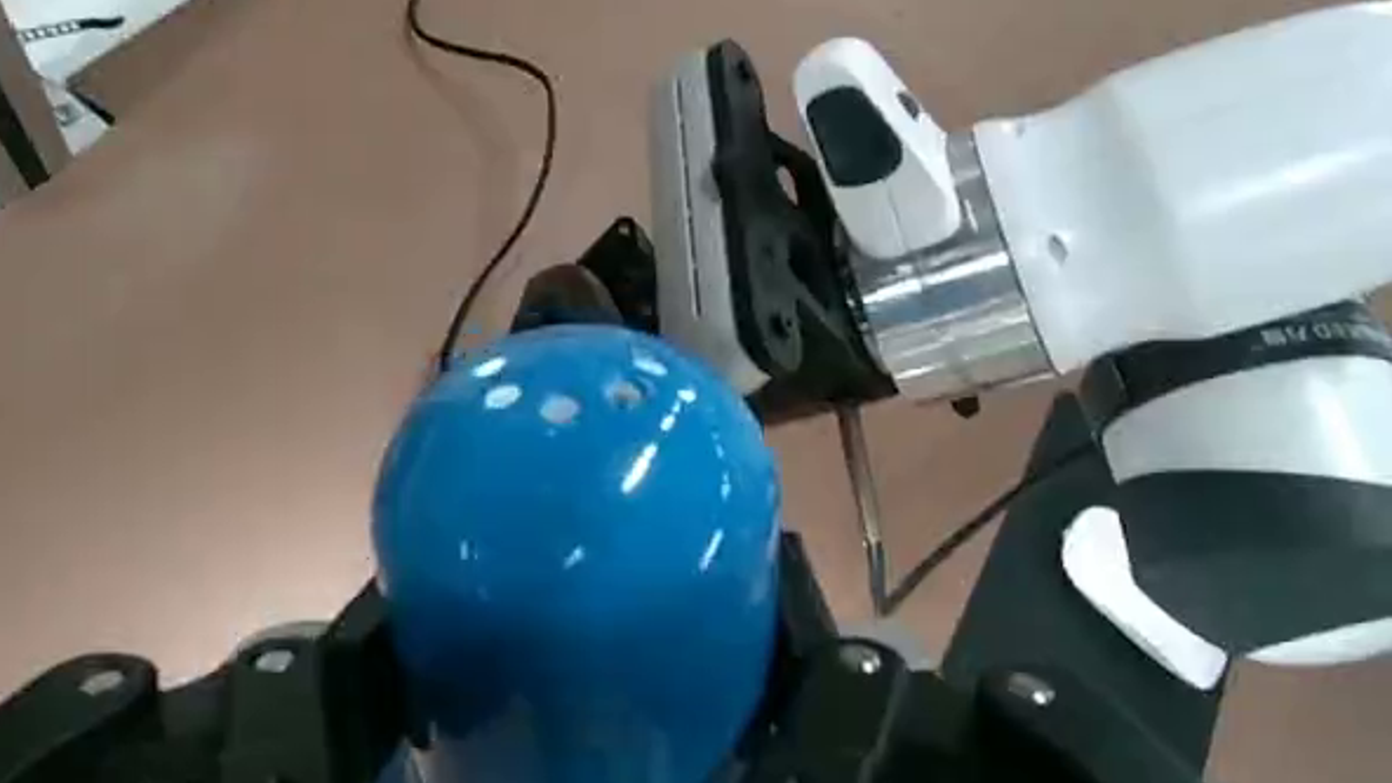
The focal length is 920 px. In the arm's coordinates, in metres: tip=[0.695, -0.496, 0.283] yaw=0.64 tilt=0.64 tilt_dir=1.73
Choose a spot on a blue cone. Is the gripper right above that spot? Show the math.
Blue cone: at (579, 523)
Spot straight below the gripper: (607, 567)
Gap right in the image: about -0.017 m
Gap up in the image: about -0.001 m
Image right, in the arm's axes = (cos(yaw), sin(yaw)) = (cos(0.64), sin(0.64)) = (0.802, 0.597)
Image up, in the arm's axes = (-sin(yaw), cos(yaw)) = (-0.597, 0.802)
Move = gap right * image right + gap up * image up = -0.017 * (0.802, 0.597) + (-0.001) * (-0.597, 0.802) = (-0.013, -0.011) m
Goal = tip + move = (0.695, -0.496) + (-0.013, -0.011) = (0.682, -0.507) m
Length of the move = sqrt((-0.013)^2 + (-0.011)^2) = 0.017 m
Lined up (within 0.02 m)? 0.017 < 0.02, so yes
